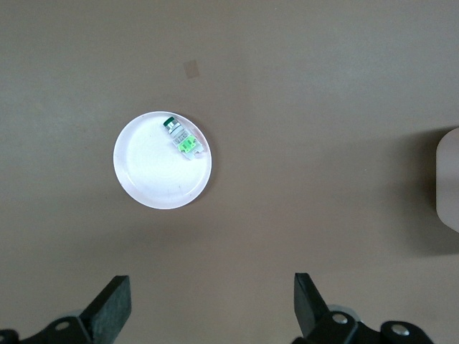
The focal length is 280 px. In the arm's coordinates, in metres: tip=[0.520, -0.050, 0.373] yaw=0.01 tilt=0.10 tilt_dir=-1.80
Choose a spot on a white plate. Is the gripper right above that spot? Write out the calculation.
White plate: pixel (153, 172)
Going straight down, the gripper lands at: (231, 169)
Gap right in the picture ≈ -0.151 m
Gap up in the picture ≈ -0.002 m
Picture right, in the arm's axes = (cos(yaw), sin(yaw)) = (cos(0.01), sin(0.01)) = (1.000, 0.010)
Picture up, in the arm's axes = (-sin(yaw), cos(yaw)) = (-0.010, 1.000)
Move = gap right × picture right + gap up × picture up = -0.151 × (1.000, 0.010) + (-0.002) × (-0.010, 1.000) = (-0.151, -0.004) m
New position = tip + move = (0.520, -0.050) + (-0.151, -0.004) = (0.369, -0.054) m
Length of the move = √((-0.151)² + (-0.004)²) = 0.151 m
Lined up (within 0.02 m)? 0.151 ≥ 0.02, so no
